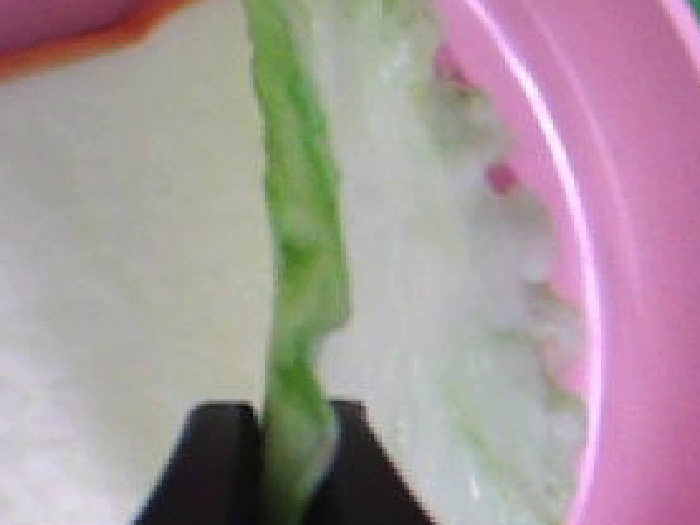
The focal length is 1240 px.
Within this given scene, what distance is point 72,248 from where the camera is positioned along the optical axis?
0.516 feet

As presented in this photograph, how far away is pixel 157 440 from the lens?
0.541ft

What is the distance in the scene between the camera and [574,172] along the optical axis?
0.660ft

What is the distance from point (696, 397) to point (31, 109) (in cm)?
11.5

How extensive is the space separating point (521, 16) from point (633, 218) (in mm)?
38

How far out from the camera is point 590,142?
0.653 feet

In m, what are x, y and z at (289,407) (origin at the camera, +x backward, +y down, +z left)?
(-0.104, 0.012, 0.005)

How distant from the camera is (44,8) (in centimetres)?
17.0

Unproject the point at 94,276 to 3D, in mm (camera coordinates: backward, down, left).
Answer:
(-159, 2, 33)

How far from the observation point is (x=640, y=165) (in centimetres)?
19.8

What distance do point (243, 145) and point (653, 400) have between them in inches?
3.36

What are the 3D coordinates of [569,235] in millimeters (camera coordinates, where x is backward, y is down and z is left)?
(-205, -4, -35)

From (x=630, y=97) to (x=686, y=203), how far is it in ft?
0.062

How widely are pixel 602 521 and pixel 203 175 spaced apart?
95 millimetres

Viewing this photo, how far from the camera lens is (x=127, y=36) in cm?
16.0

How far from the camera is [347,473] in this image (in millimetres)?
102

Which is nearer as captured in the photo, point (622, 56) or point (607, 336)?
point (622, 56)

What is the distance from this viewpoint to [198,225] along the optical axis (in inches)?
6.43
